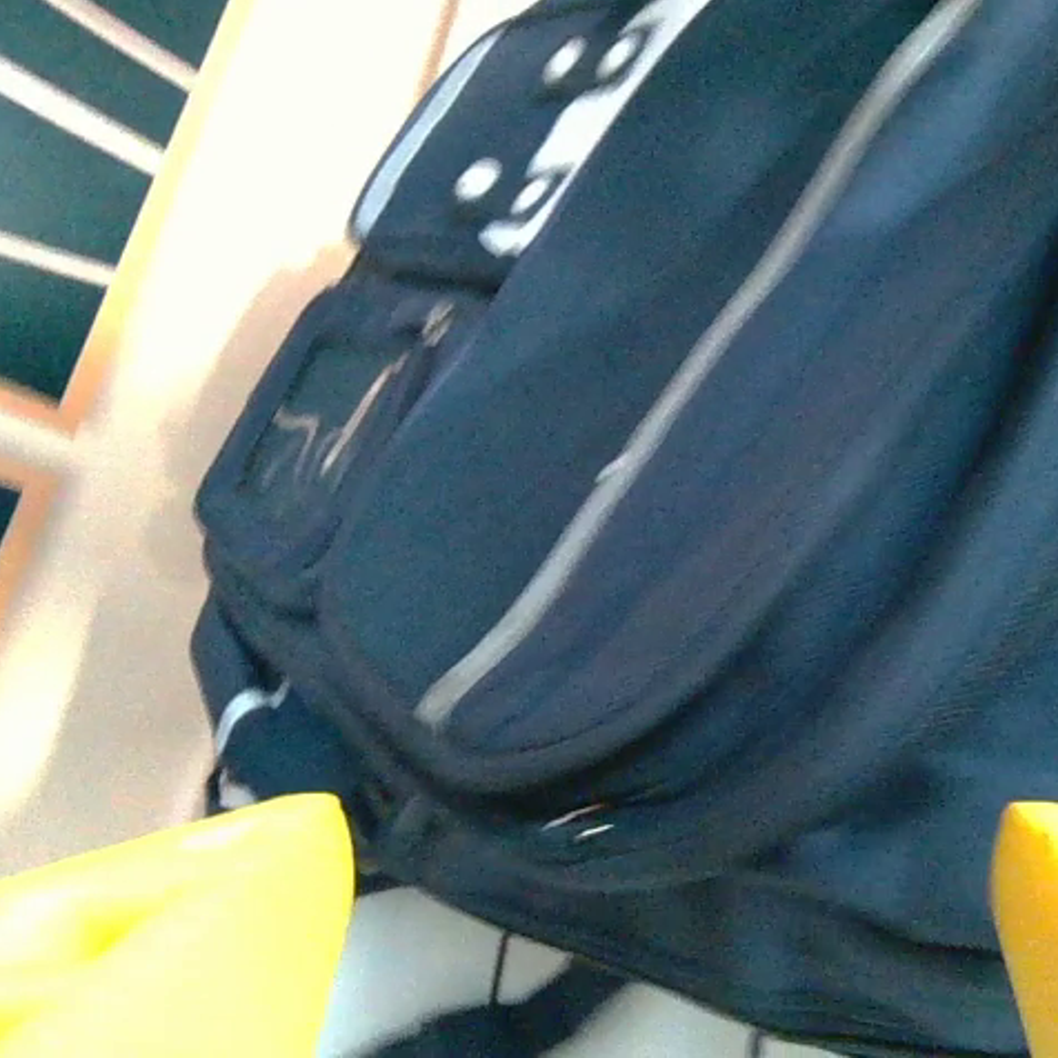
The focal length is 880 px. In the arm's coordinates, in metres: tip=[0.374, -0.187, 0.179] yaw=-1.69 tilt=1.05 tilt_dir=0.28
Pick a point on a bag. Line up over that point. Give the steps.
Bag: at (881, 541)
Spot straight below the gripper: (876, 887)
Offset right in the picture ≈ 0.011 m
Offset up in the picture ≈ 0.054 m
Picture right, in the arm's axes = (cos(yaw), sin(yaw)) = (cos(-1.69), sin(-1.69)) = (-0.119, -0.993)
Picture up, in the arm's axes = (-sin(yaw), cos(yaw)) = (0.993, -0.119)
Move = offset right · picture right + offset up · picture up = 0.011 · (-0.119, -0.993) + 0.054 · (0.993, -0.119) = (0.052, -0.017) m
Goal = tip + move = (0.374, -0.187) + (0.052, -0.017) = (0.426, -0.204) m
Distance to move = √(0.052² + (-0.017)²) = 0.055 m
Lined up already (within 0.02 m)? 0.055 ≥ 0.02, so no
